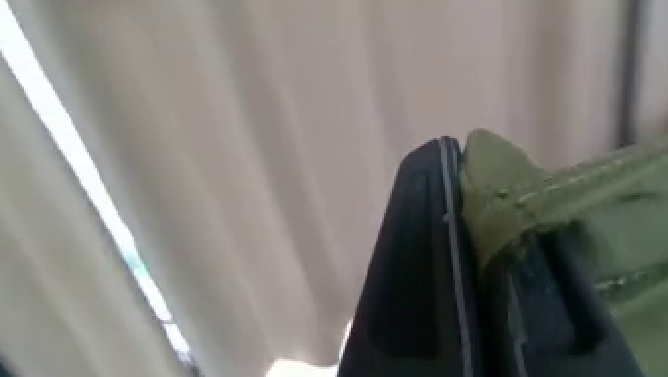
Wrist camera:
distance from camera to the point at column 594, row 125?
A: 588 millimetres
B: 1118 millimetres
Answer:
B
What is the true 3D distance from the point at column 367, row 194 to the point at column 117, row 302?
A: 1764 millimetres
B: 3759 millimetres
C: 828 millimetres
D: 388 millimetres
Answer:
D
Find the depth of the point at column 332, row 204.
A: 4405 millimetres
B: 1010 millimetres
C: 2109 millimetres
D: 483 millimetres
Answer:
B
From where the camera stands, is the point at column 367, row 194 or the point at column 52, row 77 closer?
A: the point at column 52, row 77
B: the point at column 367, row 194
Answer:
A
